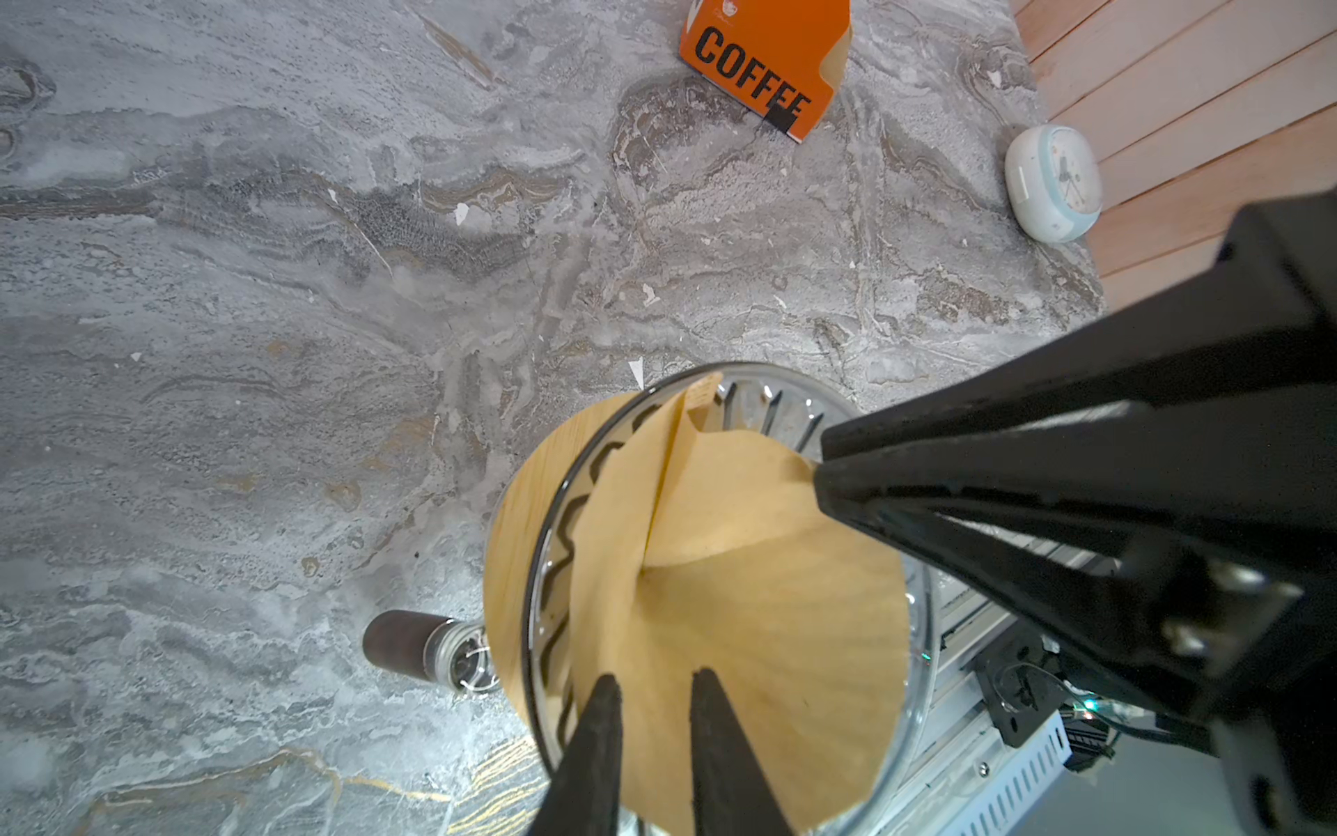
Prompt: Could you tell me the width of the white clock at <1056, 196>? In millimeters, please.
Response: 90

Prompt: How far is the white clock at <1056, 196> from where the picture was taken? In millimeters, please.
Response: 431

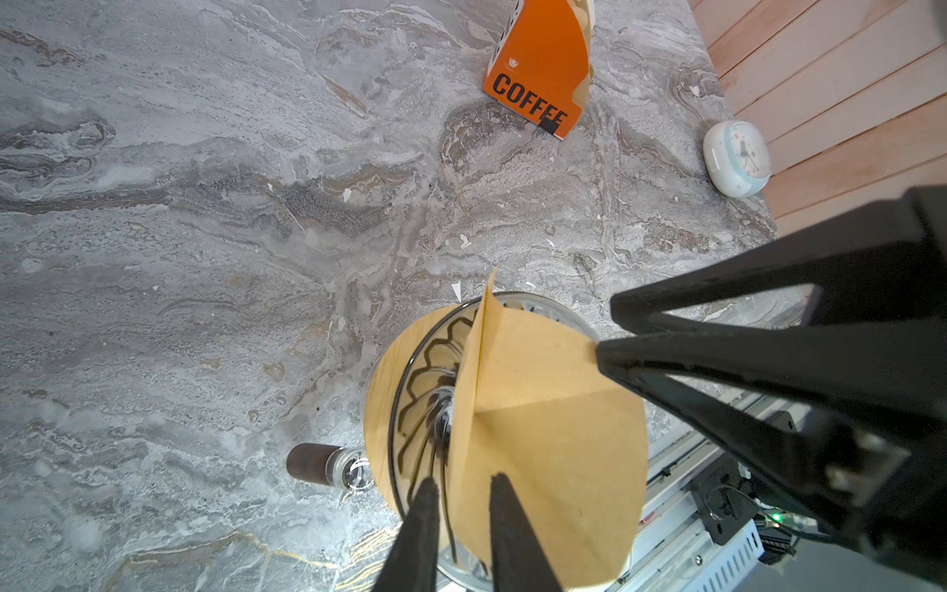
Prompt: How far is the white clock at <735, 144> from where the picture was taken? In millimeters, please.
Response: 463

